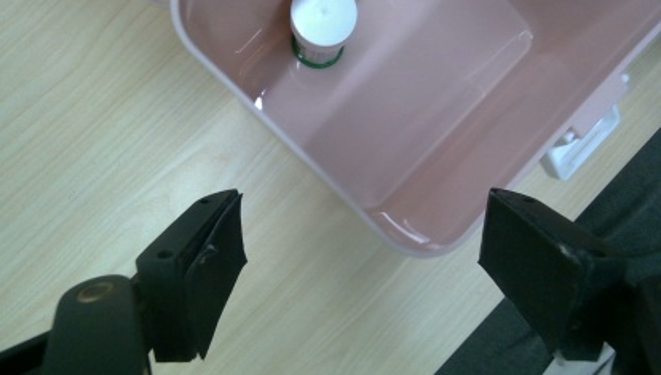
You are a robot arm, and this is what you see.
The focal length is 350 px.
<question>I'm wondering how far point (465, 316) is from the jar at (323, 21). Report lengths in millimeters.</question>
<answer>249</answer>
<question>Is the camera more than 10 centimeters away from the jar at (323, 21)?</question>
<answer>Yep.</answer>
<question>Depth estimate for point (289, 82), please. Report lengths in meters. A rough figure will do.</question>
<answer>0.26</answer>
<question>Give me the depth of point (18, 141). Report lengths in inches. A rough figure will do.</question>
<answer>10</answer>
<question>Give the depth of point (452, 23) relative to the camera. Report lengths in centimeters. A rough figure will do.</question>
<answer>27</answer>
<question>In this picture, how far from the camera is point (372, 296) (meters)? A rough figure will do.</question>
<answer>0.28</answer>
